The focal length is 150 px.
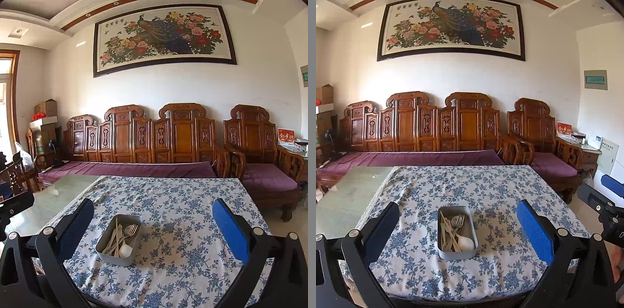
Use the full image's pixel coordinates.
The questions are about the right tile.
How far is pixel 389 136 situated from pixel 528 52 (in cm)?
204.0

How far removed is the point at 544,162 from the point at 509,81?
40.09 inches

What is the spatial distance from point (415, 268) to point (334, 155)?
178.4 cm

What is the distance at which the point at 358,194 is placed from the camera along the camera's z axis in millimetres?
595

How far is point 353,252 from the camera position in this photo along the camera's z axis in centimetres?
4.3

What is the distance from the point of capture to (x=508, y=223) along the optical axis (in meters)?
0.527

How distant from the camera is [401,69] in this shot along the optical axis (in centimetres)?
137.3

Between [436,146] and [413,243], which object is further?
[436,146]

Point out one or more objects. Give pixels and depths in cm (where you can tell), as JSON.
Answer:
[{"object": "metal fork", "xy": [460, 221], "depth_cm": 51.2}, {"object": "carved wooden sofa", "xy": [421, 132], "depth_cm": 155.2}, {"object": "blue-flowered tablecloth", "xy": [470, 189], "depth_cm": 74.5}, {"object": "white spoon", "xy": [466, 243], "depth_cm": 40.9}, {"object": "glass-topped table", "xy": [347, 196]}, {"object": "armchair", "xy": [548, 146], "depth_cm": 172.7}]

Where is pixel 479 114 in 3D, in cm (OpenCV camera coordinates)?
(11.1, -44.5, 159.6)

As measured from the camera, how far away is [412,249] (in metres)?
0.381

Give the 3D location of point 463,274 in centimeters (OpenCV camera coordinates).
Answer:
(-1.1, 34.9, 31.8)

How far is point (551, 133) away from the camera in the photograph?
171.5cm

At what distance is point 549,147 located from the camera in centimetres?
172.8

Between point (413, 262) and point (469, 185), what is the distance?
509 millimetres

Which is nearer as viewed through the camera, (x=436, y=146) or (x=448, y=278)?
(x=448, y=278)

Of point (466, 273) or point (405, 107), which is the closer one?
point (466, 273)

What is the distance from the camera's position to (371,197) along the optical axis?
0.589 meters
